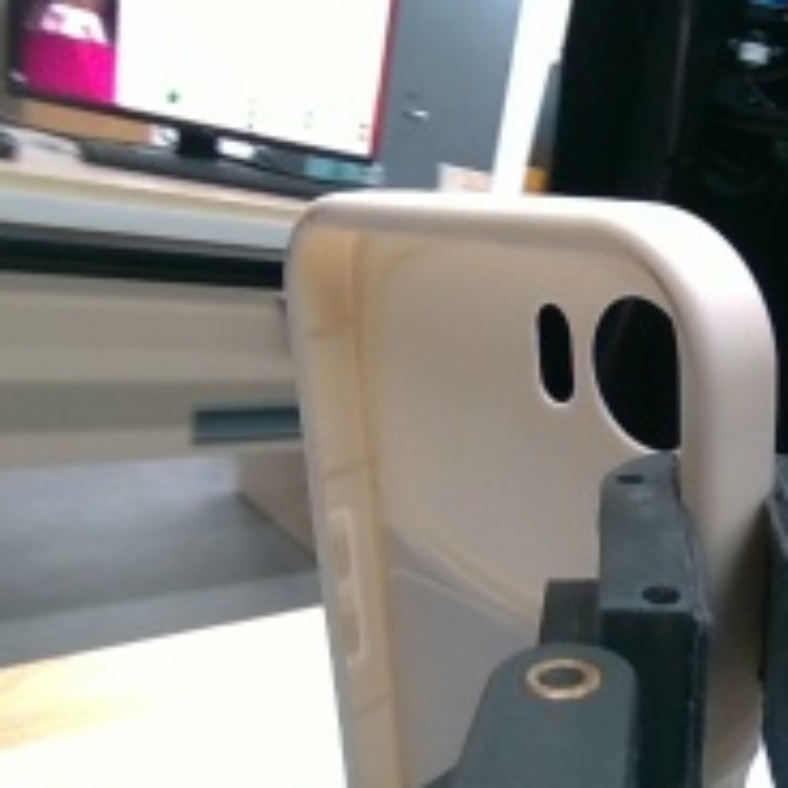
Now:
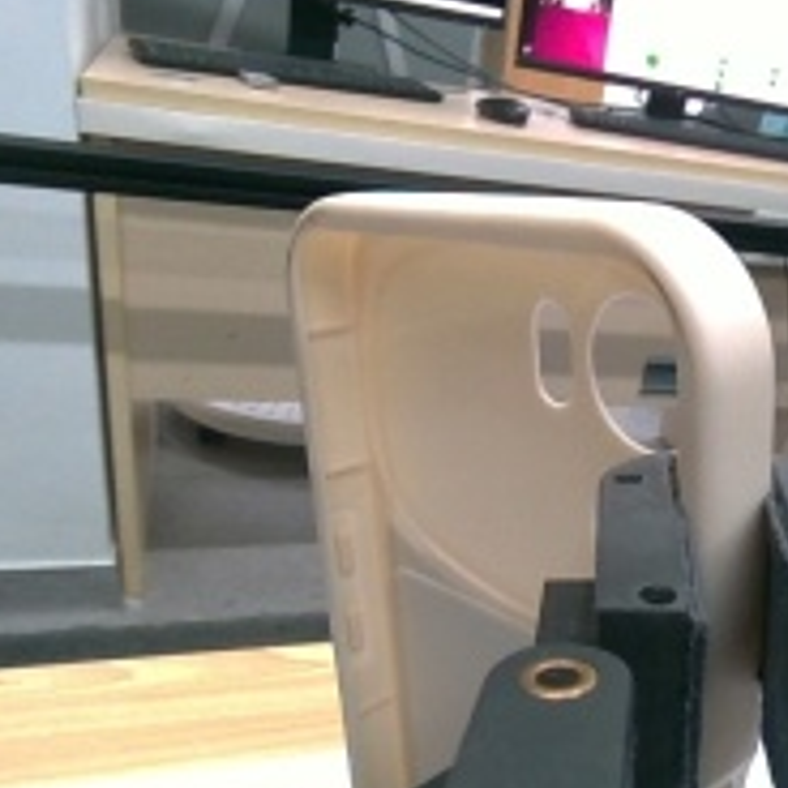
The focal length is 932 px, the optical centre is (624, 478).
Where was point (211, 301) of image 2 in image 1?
out of view
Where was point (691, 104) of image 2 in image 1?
[225, 144]
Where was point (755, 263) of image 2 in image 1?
hidden
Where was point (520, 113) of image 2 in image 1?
[6, 145]
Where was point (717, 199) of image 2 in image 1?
[252, 238]
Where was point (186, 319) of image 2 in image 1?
out of view
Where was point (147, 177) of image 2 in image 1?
out of view
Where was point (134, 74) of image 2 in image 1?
out of view
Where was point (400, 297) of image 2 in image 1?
moved
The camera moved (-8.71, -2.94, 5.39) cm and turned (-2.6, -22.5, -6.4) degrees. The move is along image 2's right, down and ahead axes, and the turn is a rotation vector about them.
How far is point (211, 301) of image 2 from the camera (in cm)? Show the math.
Same point in image 1: out of view, so can't triangulate
Depth ≈ 128.5 cm
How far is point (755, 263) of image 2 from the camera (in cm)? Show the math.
Same point in image 1: hidden, so can't triangulate
Depth ≈ 154.4 cm
